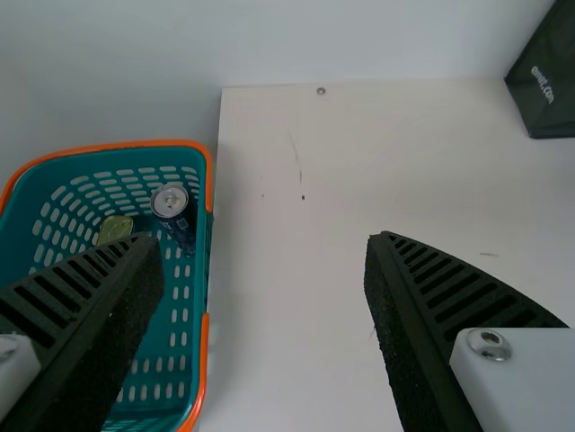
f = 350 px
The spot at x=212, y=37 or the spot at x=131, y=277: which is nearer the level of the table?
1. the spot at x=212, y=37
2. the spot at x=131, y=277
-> 1
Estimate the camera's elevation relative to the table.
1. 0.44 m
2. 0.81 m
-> 1
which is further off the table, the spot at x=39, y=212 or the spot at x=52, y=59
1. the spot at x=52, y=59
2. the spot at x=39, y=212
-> 1
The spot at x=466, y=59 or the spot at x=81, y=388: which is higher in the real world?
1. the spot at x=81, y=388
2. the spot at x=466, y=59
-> 1
